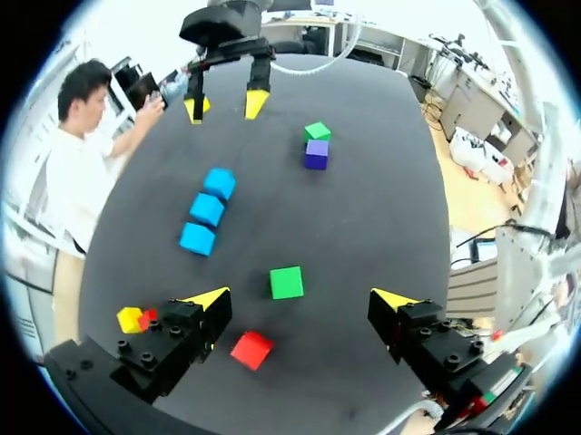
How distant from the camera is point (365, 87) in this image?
37.2cm

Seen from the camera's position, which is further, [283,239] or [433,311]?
[283,239]

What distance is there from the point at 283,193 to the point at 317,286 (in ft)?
0.424

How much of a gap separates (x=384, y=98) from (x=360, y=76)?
0.124 m

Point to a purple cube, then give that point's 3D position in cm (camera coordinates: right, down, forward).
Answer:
(317, 154), at (2.4, -9.0, 24.4)

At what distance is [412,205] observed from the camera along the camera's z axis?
246 millimetres

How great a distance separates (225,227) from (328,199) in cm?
14.1

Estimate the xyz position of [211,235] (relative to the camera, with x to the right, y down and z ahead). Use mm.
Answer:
(-110, 17, 221)

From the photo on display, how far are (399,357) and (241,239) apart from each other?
0.695ft

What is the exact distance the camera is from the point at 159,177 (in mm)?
280

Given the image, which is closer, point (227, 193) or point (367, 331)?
point (367, 331)

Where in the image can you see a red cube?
(147, 317)

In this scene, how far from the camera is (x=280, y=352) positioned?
0.180 metres

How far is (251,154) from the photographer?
286mm

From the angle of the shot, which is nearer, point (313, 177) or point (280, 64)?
point (313, 177)

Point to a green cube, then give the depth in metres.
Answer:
[286,282], 0.185 metres

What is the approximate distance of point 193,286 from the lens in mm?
209

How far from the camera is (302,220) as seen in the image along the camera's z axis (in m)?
0.241

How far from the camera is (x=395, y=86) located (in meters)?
0.385

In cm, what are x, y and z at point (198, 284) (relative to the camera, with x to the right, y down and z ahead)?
(-12.9, 8.0, 21.1)
